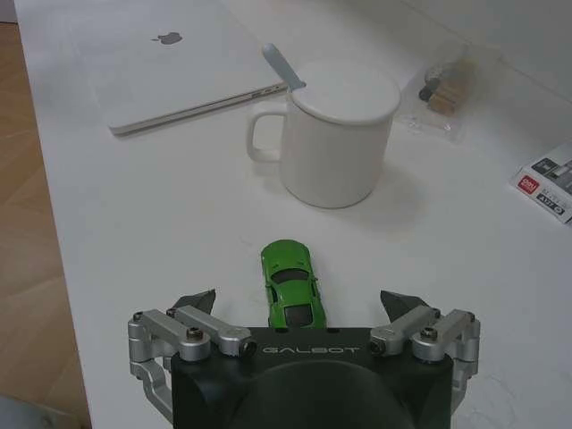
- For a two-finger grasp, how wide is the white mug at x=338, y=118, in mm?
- 108 mm
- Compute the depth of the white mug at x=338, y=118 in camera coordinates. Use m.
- 0.240 m
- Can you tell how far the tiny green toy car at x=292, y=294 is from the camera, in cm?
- 23.5 cm
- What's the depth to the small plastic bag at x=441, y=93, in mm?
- 402 mm
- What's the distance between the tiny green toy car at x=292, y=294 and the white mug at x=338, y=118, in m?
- 0.124 m
